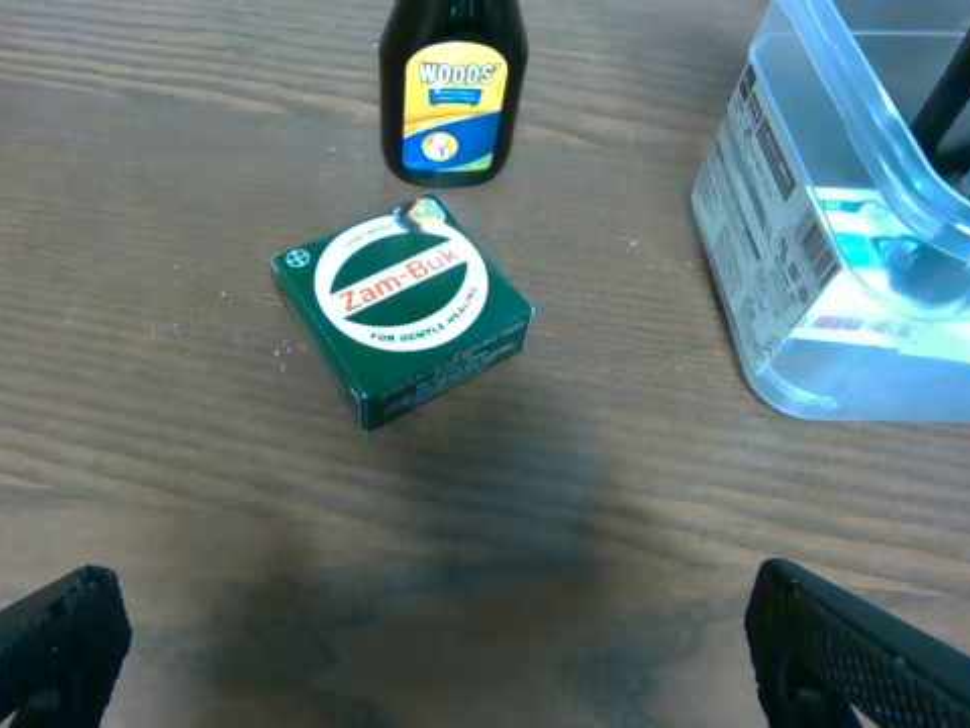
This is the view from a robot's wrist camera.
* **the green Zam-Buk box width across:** 0.063 m
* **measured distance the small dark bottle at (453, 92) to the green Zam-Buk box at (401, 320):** 0.089 m
